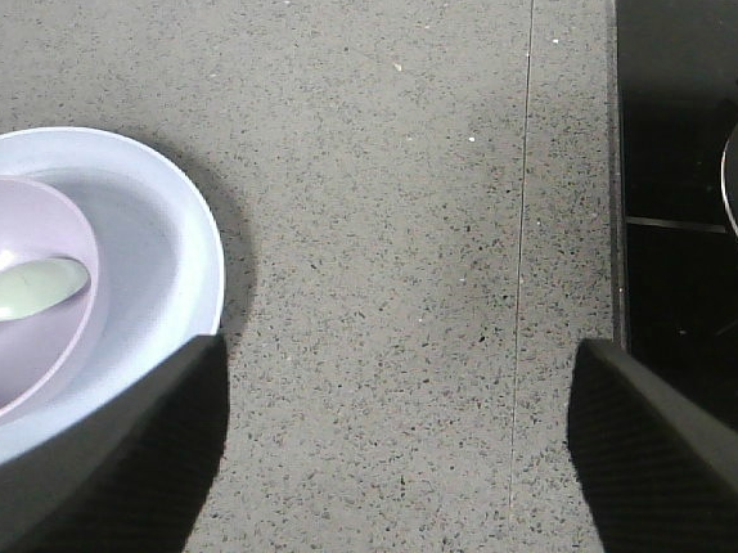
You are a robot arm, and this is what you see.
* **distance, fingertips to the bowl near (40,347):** 30.5 cm
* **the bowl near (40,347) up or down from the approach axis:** Down
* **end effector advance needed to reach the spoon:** 20.2 cm
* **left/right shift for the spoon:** Left 19.6 cm
